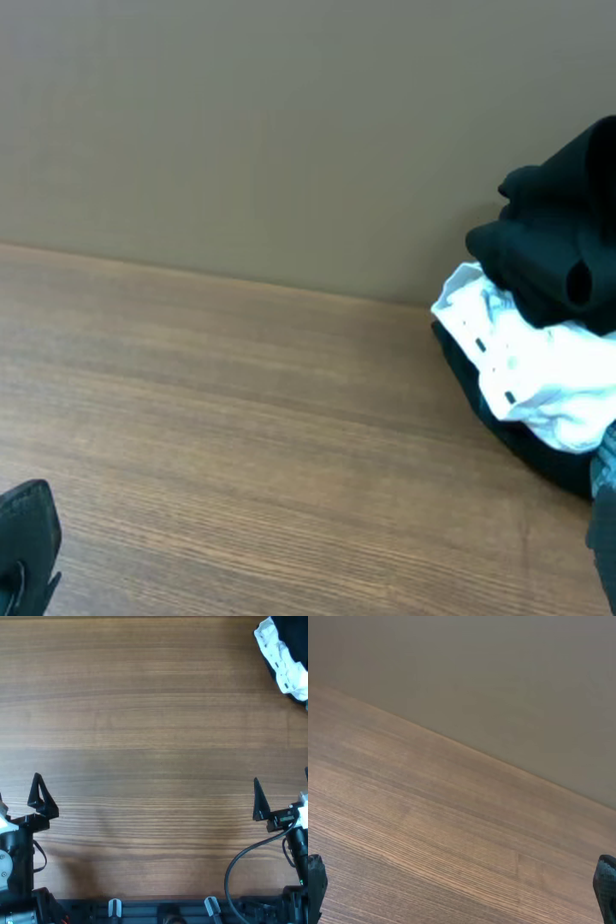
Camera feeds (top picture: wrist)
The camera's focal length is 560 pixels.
Operator: Current distance from fingertips to the white garment at 532,358?
Robot: 31.6 cm.
